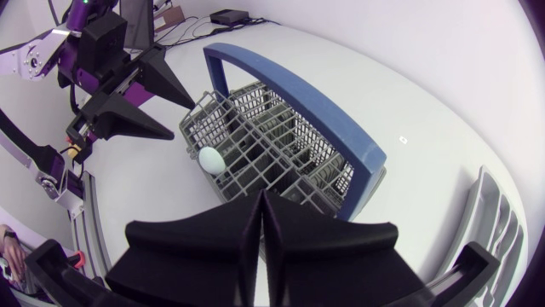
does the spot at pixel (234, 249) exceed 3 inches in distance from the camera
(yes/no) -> no
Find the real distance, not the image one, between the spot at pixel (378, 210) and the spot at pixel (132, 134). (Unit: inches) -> 13.6
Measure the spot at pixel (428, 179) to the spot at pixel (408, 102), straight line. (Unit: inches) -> 8.8
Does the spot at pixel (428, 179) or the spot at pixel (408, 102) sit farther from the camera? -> spot at pixel (408, 102)
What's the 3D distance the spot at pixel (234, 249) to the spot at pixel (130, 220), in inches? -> 14.7
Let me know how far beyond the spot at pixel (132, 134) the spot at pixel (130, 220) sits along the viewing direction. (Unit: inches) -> 4.9
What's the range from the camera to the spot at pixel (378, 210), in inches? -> 10.1
